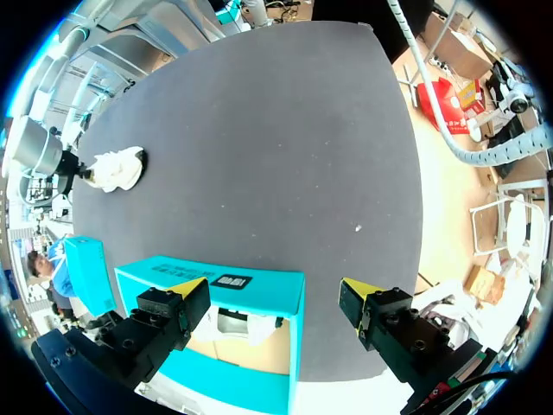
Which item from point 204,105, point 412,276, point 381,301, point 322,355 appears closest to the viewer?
point 381,301

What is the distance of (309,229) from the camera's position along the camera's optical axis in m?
0.312

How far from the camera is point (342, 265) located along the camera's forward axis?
30.0 cm

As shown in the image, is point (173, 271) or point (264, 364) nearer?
point (173, 271)

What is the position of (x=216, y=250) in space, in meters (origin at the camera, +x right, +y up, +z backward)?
(-0.119, -0.078, -0.353)

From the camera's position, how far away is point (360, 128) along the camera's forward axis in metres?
0.287

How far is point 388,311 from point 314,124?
32.0 cm

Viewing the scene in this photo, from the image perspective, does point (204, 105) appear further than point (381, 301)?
Yes

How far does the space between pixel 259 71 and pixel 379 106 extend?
27.2 cm

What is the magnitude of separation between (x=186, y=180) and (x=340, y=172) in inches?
12.47

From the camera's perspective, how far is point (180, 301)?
70 mm

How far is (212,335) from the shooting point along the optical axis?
24.0cm

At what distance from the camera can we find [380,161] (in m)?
0.281

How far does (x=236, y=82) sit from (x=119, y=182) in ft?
1.355

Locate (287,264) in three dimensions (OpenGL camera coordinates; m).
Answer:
(0.022, -0.095, -0.322)

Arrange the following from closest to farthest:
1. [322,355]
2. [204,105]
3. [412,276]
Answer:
[412,276] → [322,355] → [204,105]

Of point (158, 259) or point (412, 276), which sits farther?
point (158, 259)

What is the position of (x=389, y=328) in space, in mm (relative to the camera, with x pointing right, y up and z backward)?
(44, -45, -49)

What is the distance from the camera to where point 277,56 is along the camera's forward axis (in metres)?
0.316

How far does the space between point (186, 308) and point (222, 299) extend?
156 mm

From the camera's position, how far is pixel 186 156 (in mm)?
367

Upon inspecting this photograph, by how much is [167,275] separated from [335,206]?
323 mm

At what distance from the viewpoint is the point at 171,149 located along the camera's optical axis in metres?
0.378
